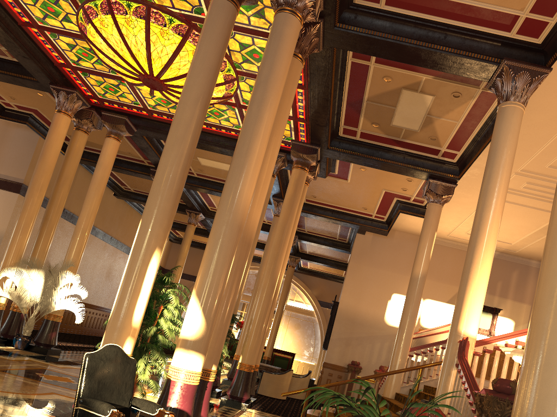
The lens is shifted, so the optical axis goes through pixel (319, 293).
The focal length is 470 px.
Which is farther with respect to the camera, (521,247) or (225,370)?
(225,370)

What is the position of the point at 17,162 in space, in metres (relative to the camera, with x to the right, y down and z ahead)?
(-9.07, -3.94, 14.30)

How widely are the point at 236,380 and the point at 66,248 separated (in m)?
11.2

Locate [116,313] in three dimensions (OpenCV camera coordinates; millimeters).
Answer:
(-2205, 227, 5246)

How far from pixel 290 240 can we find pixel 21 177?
9.13m

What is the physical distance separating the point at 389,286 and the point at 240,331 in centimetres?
1063

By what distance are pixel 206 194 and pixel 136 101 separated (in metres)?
6.20

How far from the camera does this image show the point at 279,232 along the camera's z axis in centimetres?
1029

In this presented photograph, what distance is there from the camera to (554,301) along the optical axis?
1891 millimetres

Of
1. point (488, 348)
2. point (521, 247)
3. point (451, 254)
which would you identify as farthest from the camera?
point (451, 254)

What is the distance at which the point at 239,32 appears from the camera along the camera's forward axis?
7712mm

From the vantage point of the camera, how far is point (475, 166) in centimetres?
1052

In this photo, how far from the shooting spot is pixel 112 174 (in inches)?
699

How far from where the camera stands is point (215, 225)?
17.7 ft

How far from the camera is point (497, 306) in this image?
15.8 m

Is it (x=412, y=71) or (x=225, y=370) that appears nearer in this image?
(x=412, y=71)

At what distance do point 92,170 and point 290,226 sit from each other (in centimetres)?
1054

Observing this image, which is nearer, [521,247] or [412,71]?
[412,71]

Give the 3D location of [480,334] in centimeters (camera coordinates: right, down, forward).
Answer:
(547, 140, 1570)

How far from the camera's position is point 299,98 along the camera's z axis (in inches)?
363

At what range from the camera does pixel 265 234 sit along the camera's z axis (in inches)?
835

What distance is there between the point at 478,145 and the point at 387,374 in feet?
15.6

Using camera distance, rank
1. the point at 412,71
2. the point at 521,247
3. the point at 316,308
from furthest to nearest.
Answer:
1. the point at 316,308
2. the point at 521,247
3. the point at 412,71
